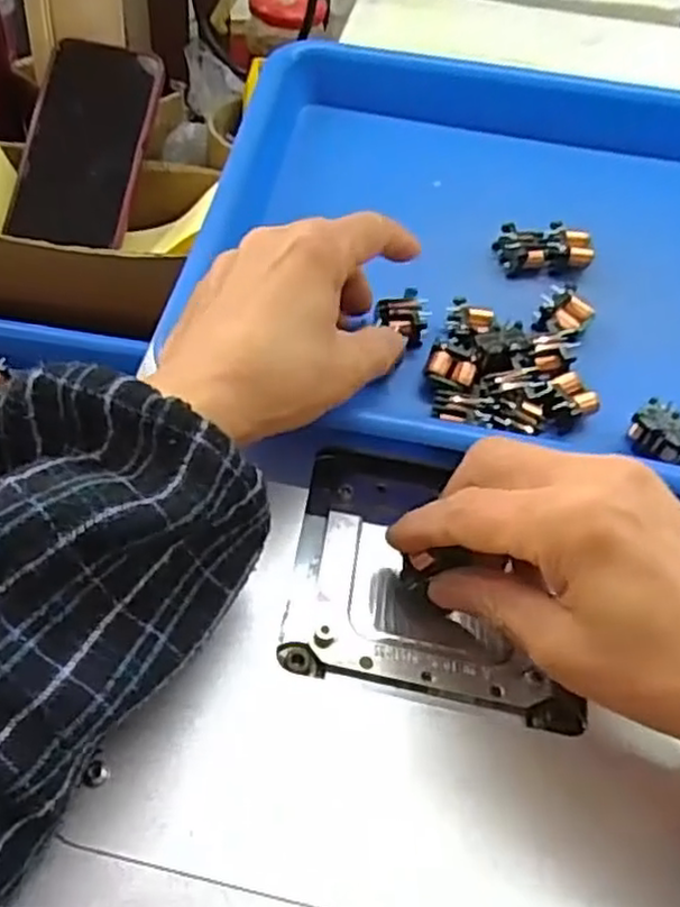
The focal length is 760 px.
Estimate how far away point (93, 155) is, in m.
0.512
